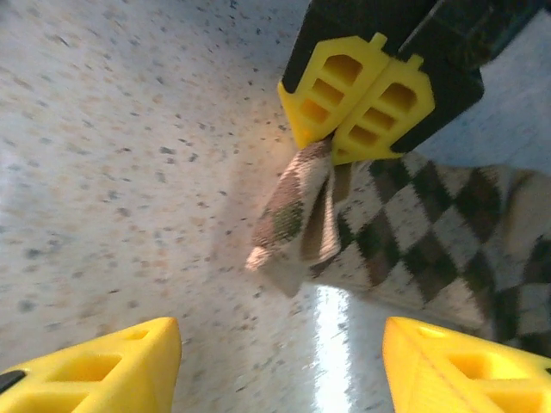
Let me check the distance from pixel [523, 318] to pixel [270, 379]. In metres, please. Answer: Estimated: 0.136 metres.
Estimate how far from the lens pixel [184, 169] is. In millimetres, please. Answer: Roughly 136 millimetres.
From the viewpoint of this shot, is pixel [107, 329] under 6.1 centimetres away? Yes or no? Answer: no
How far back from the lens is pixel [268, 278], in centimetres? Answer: The camera is 13.6 centimetres from pixel [268, 278].
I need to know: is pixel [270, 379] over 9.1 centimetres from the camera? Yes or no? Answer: yes
